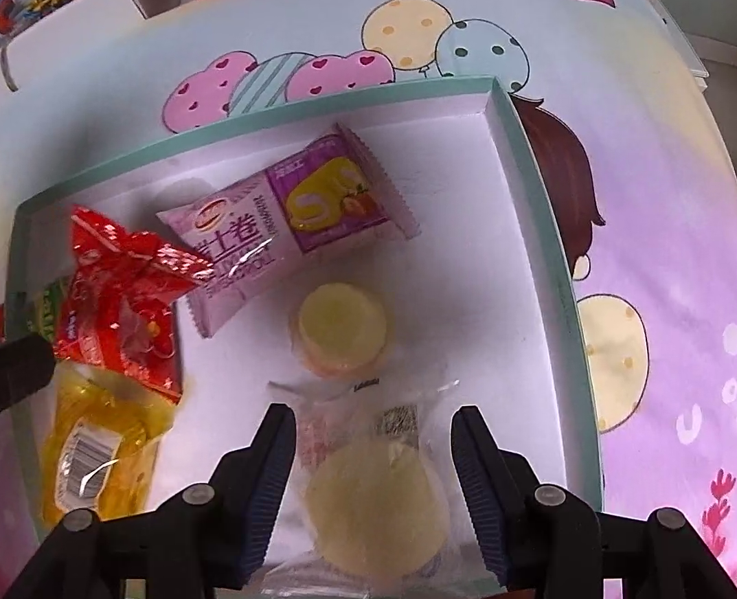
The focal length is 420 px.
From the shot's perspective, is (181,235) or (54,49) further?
(54,49)

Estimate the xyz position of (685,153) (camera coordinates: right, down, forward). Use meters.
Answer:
(0.193, -0.089, 0.193)

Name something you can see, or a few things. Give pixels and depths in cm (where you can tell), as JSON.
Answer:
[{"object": "round yellow cake", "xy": [342, 328], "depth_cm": 15.6}, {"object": "pink roll-cake packet", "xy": [287, 225], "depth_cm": 16.4}, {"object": "clear-wrapped pale cake", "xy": [376, 507]}]

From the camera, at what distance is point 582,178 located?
0.192 meters

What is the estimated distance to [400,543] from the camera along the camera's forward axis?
133mm

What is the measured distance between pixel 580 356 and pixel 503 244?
0.211ft

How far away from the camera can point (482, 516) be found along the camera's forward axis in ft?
0.269

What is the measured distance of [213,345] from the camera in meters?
0.192

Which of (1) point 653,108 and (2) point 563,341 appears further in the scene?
(1) point 653,108

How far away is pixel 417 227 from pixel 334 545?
140mm

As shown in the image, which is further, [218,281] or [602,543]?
[218,281]

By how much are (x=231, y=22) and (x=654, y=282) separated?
30.9 centimetres

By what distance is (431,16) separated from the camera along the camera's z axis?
0.713ft

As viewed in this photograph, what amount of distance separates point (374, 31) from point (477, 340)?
189mm

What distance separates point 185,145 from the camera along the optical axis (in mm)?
192

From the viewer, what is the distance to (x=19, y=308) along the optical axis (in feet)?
0.616

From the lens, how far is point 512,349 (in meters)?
0.181

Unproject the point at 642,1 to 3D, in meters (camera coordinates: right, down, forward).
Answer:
(0.212, -0.232, 0.214)
